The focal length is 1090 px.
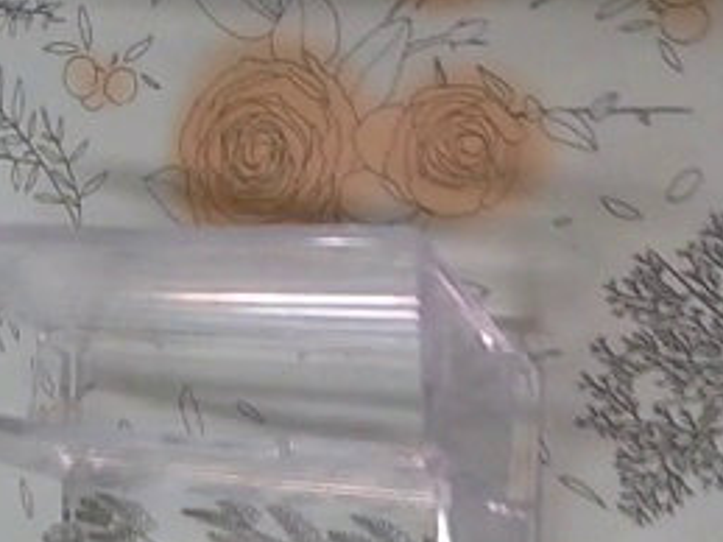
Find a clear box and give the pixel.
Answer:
(202, 426)

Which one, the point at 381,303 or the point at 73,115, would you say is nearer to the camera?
the point at 381,303

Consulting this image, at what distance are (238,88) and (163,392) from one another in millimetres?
67

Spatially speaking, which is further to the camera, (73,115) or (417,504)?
(73,115)

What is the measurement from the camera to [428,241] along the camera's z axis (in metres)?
0.21

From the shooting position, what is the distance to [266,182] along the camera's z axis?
0.751ft

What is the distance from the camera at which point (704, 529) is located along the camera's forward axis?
0.20 meters

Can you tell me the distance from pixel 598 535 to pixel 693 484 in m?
0.02

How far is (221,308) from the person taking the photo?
0.23 meters

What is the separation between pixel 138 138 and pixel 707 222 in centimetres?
12.1

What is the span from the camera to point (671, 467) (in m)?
0.20

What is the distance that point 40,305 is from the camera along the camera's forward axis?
245 mm

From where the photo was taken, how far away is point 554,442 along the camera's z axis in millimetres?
206

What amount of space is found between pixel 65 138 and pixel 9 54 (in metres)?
0.03

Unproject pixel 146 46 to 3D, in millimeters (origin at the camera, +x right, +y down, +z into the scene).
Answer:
(-46, -48, 240)

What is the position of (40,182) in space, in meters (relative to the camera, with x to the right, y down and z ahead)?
(-0.071, -0.020, 0.250)

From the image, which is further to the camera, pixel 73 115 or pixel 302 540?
pixel 73 115

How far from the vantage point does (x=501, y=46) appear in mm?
210
